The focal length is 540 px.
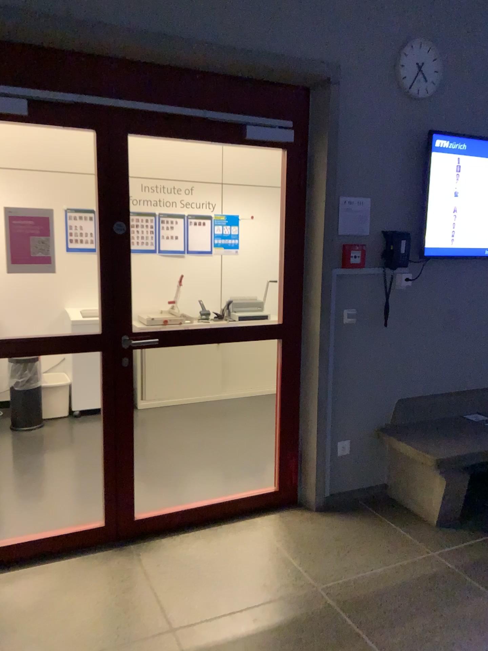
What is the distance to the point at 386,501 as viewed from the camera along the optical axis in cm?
327

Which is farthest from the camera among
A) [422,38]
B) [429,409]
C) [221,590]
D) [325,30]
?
[429,409]

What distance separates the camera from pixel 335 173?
296cm

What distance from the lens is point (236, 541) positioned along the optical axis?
2816 millimetres

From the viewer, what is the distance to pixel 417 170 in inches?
126

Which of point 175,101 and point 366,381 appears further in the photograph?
point 366,381

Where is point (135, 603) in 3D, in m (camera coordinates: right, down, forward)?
(-0.47, 1.23, 2.33)

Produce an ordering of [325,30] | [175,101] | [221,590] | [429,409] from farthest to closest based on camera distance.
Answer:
[429,409]
[325,30]
[175,101]
[221,590]

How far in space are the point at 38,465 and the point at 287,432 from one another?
180 cm

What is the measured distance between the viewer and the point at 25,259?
2494 millimetres

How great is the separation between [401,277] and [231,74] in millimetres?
1505

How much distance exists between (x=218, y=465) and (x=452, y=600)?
6.02ft

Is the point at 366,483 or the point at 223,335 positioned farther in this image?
the point at 366,483

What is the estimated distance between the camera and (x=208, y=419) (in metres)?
4.75

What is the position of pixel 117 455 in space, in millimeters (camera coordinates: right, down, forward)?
(-646, 701, 2768)

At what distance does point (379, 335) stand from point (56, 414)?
295cm

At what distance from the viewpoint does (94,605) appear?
2312 mm

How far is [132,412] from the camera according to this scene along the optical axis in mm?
2795

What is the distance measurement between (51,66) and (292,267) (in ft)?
5.03

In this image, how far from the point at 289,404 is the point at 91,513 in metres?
1.32

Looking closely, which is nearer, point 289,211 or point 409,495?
point 289,211

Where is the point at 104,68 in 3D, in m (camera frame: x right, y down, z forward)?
(-0.64, -1.15, 2.48)

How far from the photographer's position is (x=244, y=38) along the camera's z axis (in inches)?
104
